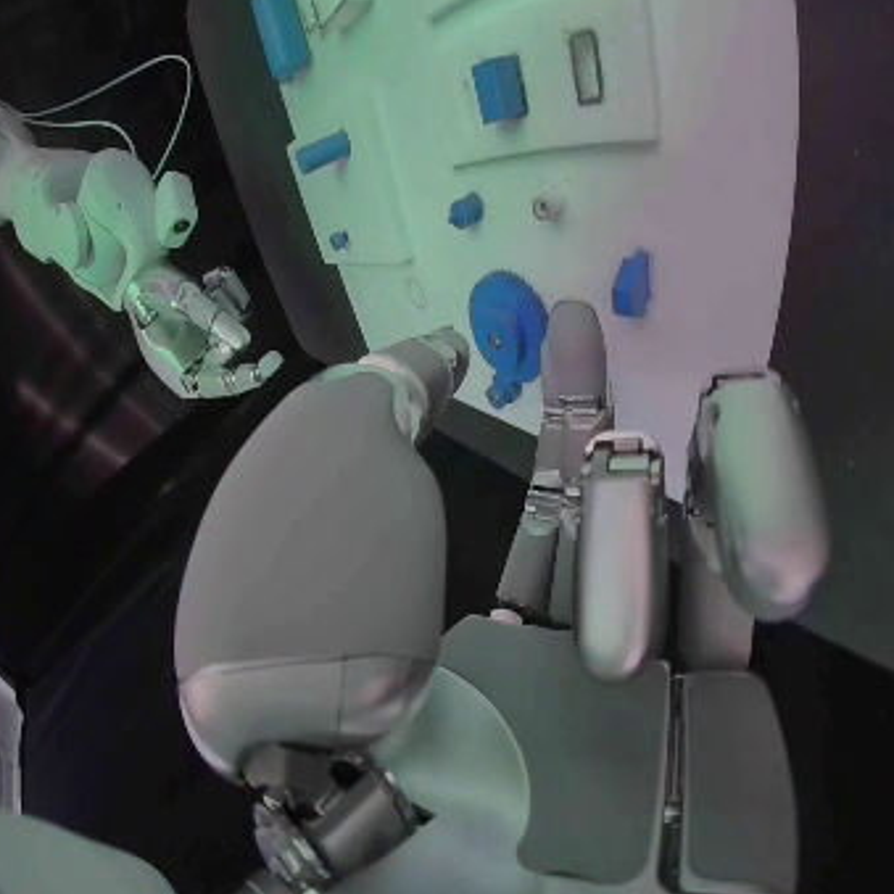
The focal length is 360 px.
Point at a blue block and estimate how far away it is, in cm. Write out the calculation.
Position in the image: (499, 83)
Edges: (494, 58), (506, 120)
Span in pixels = sqrt((506 - 494)**2 + (120 - 58)**2) = 63 px
Physical span ~ 2.3 cm
Depth = focal length * physical span / span in pixels = 360 * 2.3 / 63 = 13.1 cm
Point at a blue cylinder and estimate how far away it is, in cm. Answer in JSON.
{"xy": [330, 149], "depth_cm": 22.0}
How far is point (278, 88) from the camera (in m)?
0.286
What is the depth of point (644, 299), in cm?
15.1
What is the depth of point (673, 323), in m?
0.155
